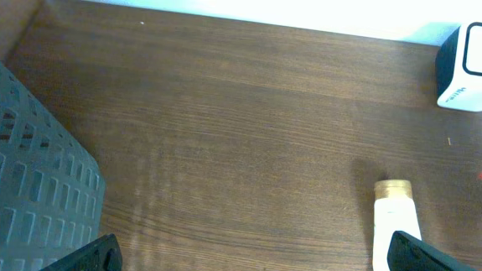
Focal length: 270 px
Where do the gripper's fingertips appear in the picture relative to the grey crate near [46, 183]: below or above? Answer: The gripper's fingertips appear below the grey crate near [46, 183] in the picture.
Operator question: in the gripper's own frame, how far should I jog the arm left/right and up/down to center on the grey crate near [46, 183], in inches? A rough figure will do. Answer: You'd move 8 in left and 3 in down.
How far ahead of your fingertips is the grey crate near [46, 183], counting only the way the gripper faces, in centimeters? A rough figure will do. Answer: Close to 15 cm.
